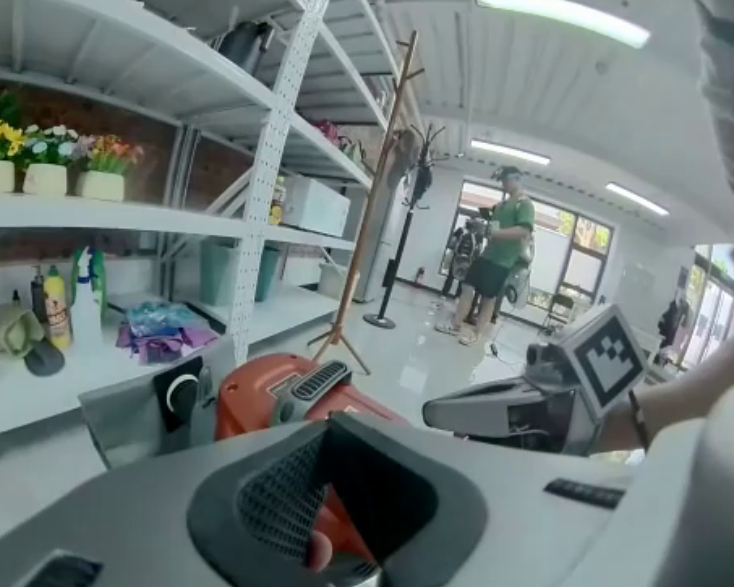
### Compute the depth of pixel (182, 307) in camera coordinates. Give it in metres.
0.720

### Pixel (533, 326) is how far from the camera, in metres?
4.870

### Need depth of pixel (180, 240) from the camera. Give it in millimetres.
860

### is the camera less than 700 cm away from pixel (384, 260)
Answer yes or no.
yes

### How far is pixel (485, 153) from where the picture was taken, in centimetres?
431.9

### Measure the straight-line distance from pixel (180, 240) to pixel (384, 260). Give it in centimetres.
216.3

